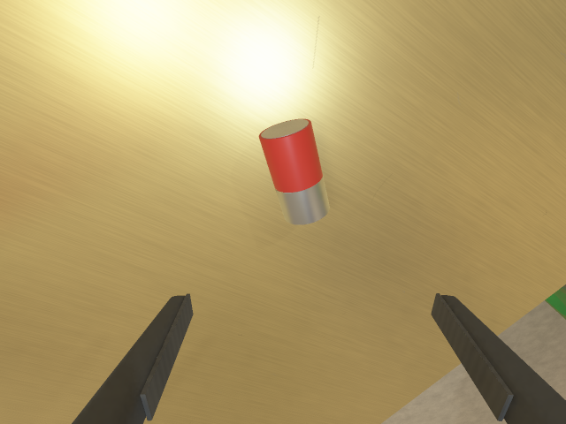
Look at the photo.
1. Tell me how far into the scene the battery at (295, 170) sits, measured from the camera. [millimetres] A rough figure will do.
179 mm
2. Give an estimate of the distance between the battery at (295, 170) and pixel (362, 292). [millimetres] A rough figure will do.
158 mm
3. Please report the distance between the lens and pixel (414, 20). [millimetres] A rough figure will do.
174 mm
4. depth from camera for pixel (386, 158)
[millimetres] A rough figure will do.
216 mm
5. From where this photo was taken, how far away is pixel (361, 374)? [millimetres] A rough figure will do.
350 mm
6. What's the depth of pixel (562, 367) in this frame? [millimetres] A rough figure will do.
1853 mm
